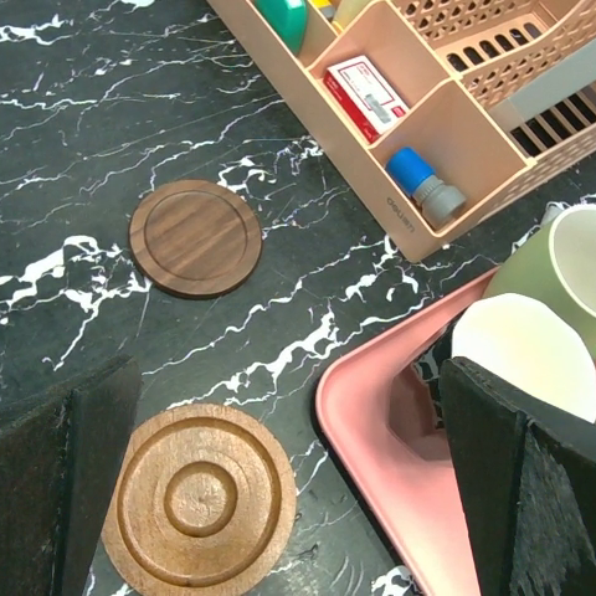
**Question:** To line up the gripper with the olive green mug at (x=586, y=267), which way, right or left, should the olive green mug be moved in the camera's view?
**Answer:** Left.

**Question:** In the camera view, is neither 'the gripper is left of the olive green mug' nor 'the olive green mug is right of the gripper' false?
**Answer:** Yes.

